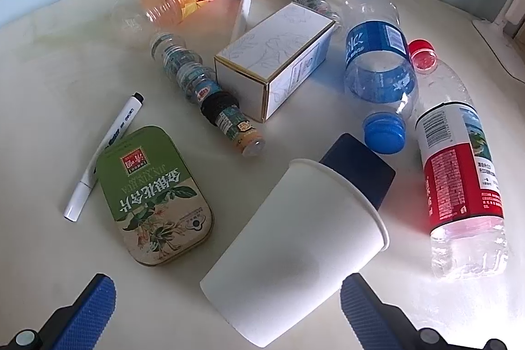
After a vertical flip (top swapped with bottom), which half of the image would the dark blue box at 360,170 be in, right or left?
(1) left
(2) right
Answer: 2
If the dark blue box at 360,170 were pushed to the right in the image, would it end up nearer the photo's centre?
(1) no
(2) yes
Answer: 1
